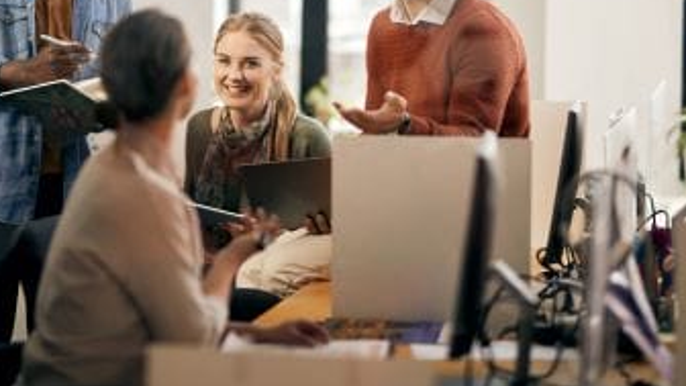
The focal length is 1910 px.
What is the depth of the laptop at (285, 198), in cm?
458.2
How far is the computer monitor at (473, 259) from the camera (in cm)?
296.1
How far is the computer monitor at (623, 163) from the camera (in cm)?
403.1
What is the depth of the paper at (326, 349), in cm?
349.0
